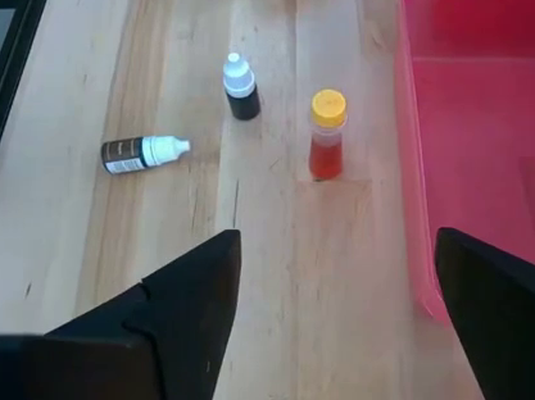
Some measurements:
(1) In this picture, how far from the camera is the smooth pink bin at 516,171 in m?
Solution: 0.246
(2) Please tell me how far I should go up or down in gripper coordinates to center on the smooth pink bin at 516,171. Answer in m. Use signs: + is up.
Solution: -0.026
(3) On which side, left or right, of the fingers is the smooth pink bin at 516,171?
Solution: right
